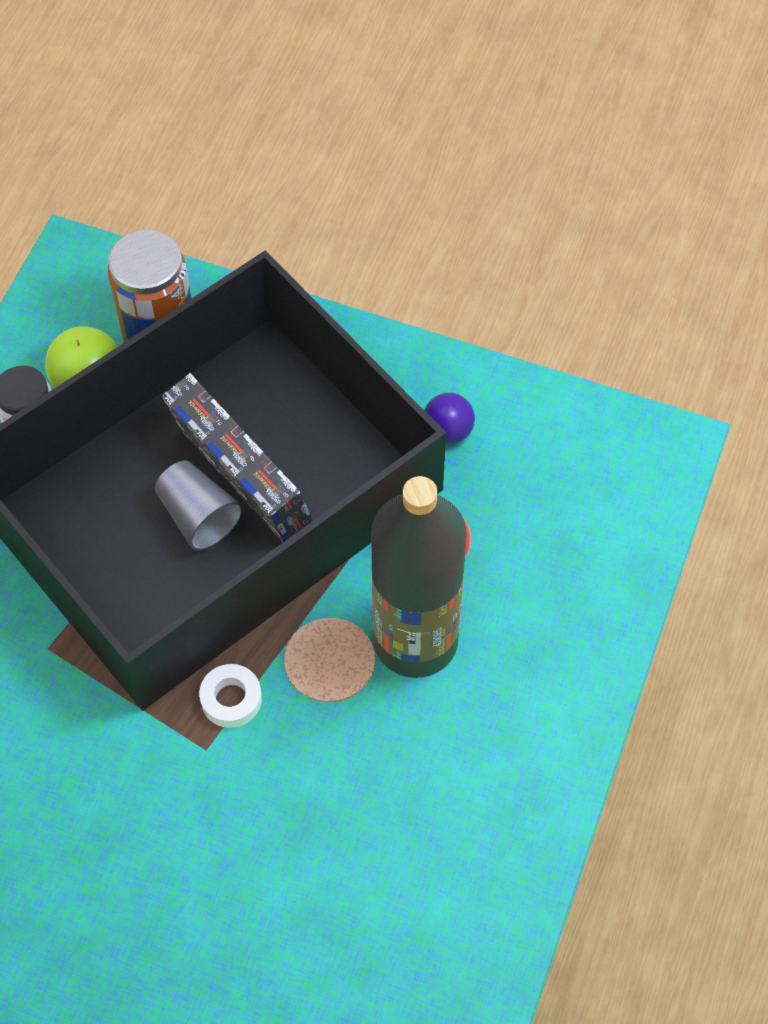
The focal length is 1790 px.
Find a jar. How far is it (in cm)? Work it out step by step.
Location: (146, 279)
Endpoints: (138, 231), (158, 319)
Size in the image = √((158 − 138)² + (319 − 231)²) = 90 px
Real size ≈ 9.5 cm
Depth = focal length × real size ÷ size in the image = 1790 × 9.5 ÷ 90 = 188.9 cm
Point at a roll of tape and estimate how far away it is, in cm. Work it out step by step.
Location: (226, 679)
Endpoints: (224, 665), (236, 726)
Size in the image = √((236 − 224)² + (726 − 665)²) = 62 px
Real size ≈ 6.5 cm
Depth = focal length × real size ÷ size in the image = 1790 × 6.5 ÷ 62 = 187.7 cm
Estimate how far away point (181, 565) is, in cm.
188.0
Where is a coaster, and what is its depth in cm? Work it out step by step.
Location: (329, 660)
Endpoints: (284, 660), (374, 660)
Size in the image = 374 − 284 = 90 px
Real size ≈ 9.2 cm
Depth = focal length × real size ÷ size in the image = 1790 × 9.2 ÷ 90 = 183.0 cm
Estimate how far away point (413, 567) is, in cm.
161.2
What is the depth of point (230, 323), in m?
1.977
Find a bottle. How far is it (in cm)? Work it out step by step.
Location: (417, 580)
Endpoints: (372, 577), (463, 577)
Size in the image = 463 − 372 = 91 px
Real size ≈ 8.5 cm
Depth = focal length × real size ÷ size in the image = 1790 × 8.5 ÷ 91 = 167.2 cm
